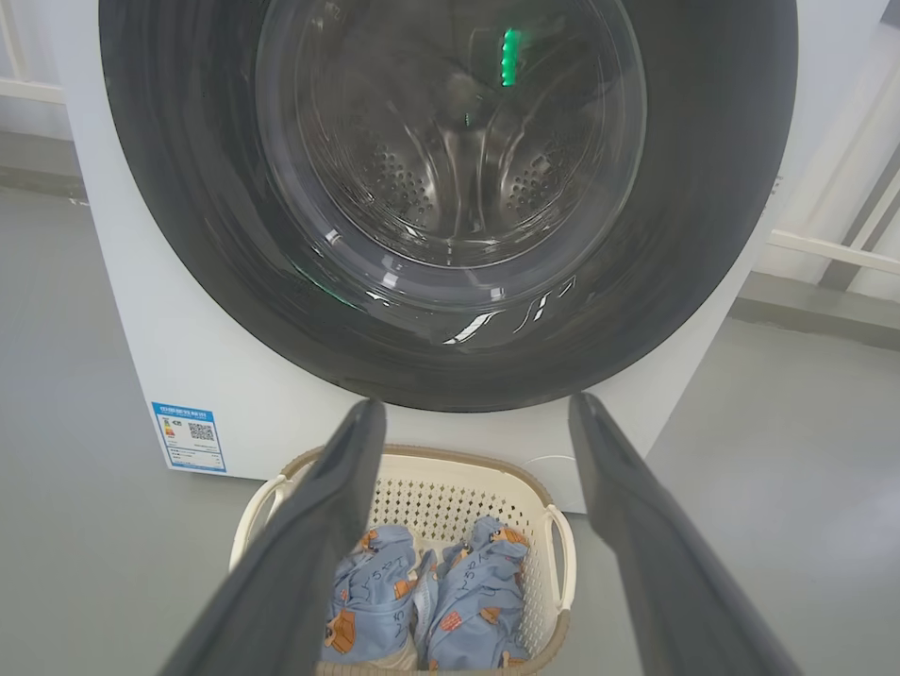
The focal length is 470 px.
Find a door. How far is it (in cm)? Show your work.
Location: (699, 233)
Endpoints: (147, 204), (763, 204)
Span in pixels = 763 - 147 = 616 px
Actual span ≈ 47.8 cm
Depth = focal length × actual span / span in pixels = 470 × 47.8 / 616 = 36.5 cm
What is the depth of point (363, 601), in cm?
42.3
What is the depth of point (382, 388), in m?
0.454
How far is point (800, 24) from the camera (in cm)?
32.5
